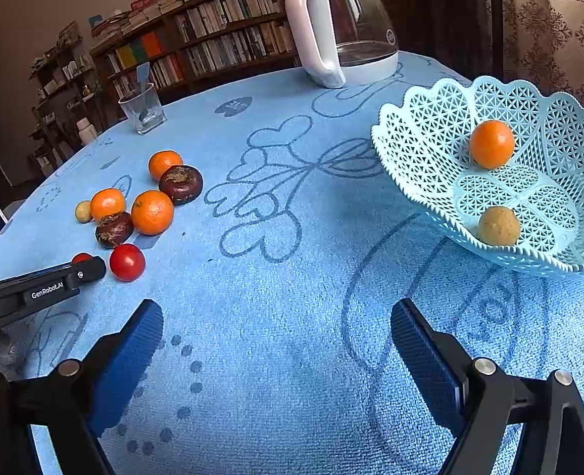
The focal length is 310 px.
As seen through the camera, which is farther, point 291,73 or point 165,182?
point 291,73

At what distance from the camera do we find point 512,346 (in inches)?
4.55

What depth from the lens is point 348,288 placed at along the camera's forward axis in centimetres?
17.2

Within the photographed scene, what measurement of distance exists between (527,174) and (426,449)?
21.1cm

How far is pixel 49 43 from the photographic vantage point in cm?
188.9

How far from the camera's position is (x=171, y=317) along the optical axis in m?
0.19

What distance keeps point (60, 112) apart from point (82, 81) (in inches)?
31.36

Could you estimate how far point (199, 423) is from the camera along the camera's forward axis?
5.02 inches

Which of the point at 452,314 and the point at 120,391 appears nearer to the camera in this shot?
the point at 120,391

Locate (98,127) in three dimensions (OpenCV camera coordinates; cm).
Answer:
(-152.4, -85.0, 199.4)

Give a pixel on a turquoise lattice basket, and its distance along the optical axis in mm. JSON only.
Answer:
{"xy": [429, 150], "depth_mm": 217}

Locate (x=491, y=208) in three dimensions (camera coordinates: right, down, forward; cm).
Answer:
(11.5, -1.5, 15.2)

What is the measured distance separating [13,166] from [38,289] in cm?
509.6

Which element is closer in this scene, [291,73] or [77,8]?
[291,73]

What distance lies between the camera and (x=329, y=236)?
20.4 centimetres

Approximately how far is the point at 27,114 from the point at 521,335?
4.25 meters

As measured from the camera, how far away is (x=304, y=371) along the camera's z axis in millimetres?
143

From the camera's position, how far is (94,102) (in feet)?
6.38
